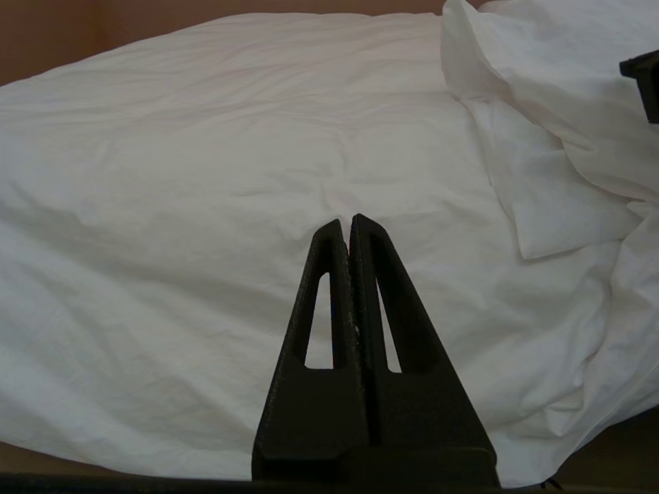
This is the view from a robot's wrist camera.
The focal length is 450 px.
the surface at (91, 297) observed depth (metres)	0.48
the surface at (631, 335) or the surface at (365, 33) in front	surface at (631, 335)
the surface at (243, 334) distance from lens (metres)	0.46
which farther the surface at (500, 318) or the surface at (409, 118)	surface at (409, 118)
depth to the surface at (641, 308) (metres)	0.42
